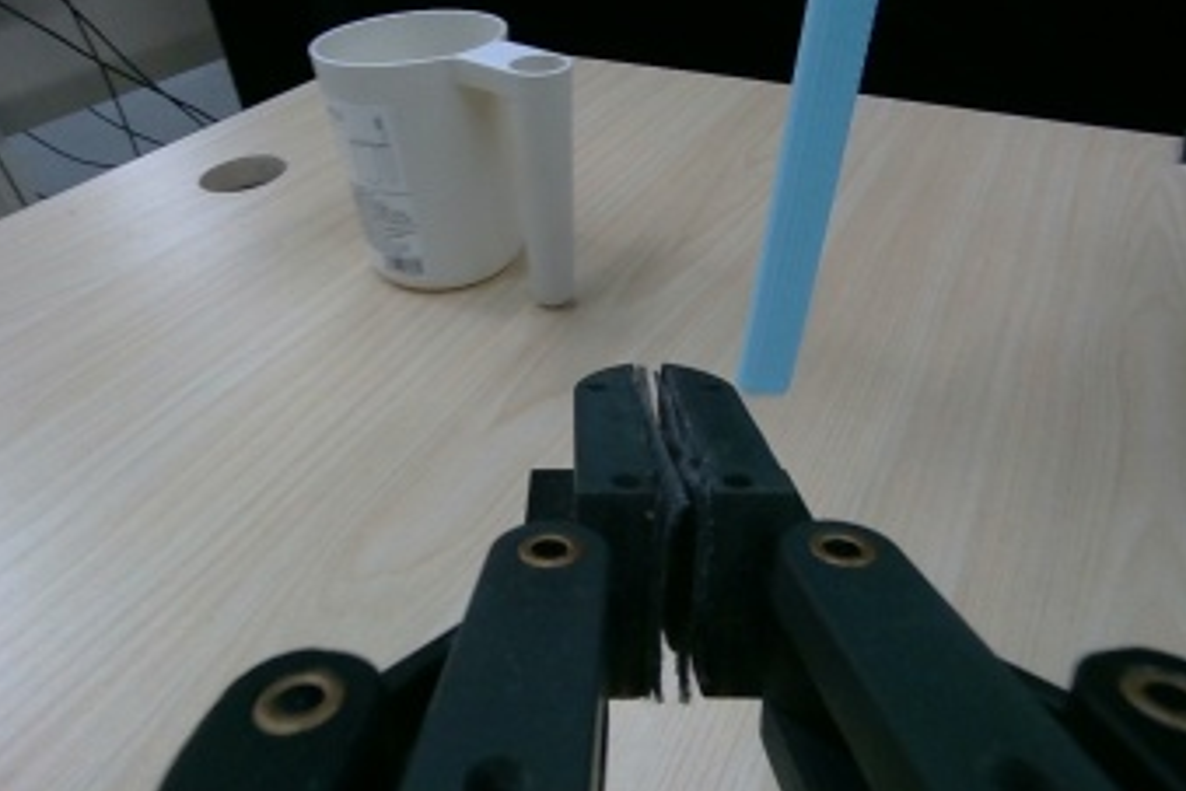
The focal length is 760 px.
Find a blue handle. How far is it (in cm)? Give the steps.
Location: (809, 183)
Endpoints: (779, 166), (837, 179)
Apparent size = √((837 - 779)² + (179 - 166)²) = 59 px
Real size ≈ 1.1 cm
Distance from the camera = focal length × real size / apparent size = 760 × 1.1 / 59 = 14.2 cm
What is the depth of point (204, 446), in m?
0.262
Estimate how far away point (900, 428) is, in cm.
25.5
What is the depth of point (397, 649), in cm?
19.9
